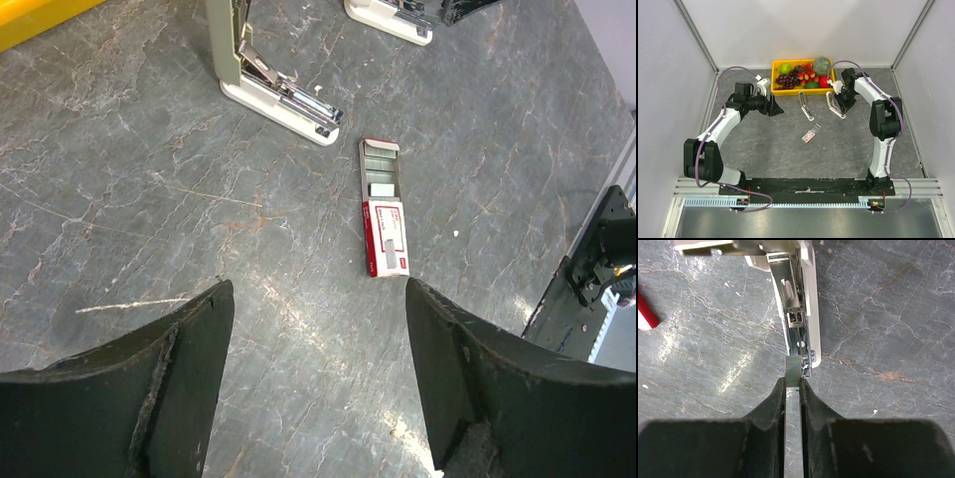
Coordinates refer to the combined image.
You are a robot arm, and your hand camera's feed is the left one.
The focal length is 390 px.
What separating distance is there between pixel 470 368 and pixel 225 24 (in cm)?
23.3

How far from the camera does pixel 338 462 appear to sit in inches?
12.54

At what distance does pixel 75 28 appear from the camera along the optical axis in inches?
10.20

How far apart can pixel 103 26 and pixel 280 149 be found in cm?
14.9

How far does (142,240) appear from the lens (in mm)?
265

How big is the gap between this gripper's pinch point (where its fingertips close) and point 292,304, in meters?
0.170

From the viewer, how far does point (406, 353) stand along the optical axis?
1.193 ft

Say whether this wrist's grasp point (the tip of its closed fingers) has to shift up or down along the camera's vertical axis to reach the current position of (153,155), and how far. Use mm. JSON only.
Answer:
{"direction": "up", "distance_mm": 79}

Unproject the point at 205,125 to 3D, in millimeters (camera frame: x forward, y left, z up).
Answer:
(295, 90, 86)

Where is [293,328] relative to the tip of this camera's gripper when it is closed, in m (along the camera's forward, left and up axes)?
(0.163, 0.022, -0.051)

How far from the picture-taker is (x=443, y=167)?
413 mm

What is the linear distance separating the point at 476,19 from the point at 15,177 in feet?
1.632

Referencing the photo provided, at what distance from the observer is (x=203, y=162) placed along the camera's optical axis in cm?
29.2

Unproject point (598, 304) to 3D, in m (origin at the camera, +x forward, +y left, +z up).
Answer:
(0.525, -0.373, -0.087)

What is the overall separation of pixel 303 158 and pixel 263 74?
78 mm

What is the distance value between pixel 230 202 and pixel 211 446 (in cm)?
17.6

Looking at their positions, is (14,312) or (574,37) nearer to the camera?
(14,312)

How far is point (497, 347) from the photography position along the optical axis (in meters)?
0.082

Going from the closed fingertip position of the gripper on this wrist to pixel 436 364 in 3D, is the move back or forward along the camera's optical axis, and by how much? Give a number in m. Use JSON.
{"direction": "back", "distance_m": 0.040}

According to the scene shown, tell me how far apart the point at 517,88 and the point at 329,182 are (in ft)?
1.049

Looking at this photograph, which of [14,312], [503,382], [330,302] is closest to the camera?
[503,382]

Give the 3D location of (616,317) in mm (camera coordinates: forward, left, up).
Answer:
(551, -418, -110)

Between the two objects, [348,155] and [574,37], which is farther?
[574,37]

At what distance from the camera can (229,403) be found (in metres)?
0.282

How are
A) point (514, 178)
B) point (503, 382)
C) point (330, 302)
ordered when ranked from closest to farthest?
1. point (503, 382)
2. point (330, 302)
3. point (514, 178)

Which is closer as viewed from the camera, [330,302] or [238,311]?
[238,311]

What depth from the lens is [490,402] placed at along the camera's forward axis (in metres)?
0.073
